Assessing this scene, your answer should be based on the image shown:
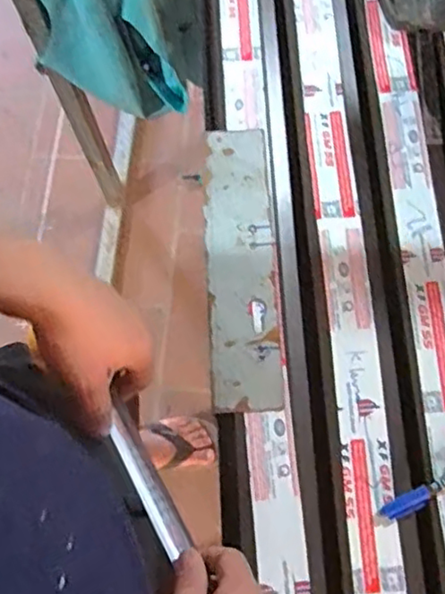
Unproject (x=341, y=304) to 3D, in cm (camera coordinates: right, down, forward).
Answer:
(11.7, 0.7, 61.3)

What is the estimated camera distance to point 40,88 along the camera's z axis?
1719mm

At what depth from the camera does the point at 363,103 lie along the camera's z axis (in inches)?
27.00

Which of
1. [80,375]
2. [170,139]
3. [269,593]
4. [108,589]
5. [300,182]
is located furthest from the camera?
[170,139]

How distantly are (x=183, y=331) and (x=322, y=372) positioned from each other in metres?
0.965

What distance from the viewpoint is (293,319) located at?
61.3 cm

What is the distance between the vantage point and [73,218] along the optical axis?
5.433 ft

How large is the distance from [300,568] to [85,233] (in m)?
1.237

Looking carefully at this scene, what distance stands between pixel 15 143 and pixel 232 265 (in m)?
1.357

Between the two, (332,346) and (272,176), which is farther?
(272,176)

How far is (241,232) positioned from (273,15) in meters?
0.284

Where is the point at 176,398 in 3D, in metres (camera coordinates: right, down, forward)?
(-0.107, 0.238, 1.494)

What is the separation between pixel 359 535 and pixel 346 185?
13.47 inches

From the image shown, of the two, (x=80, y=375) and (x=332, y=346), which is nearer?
(x=80, y=375)

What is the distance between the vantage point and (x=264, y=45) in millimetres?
715

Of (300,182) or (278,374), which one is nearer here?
(278,374)

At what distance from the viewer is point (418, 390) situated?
0.588 m

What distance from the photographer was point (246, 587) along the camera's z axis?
44.6 cm

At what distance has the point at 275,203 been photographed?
65.1cm

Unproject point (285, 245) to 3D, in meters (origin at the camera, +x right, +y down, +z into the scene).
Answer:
(0.064, -0.052, 0.636)

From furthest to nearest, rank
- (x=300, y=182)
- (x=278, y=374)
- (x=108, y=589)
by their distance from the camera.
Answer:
(x=300, y=182), (x=278, y=374), (x=108, y=589)

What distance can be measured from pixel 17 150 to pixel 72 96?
1.624ft

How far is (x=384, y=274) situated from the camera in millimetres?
623
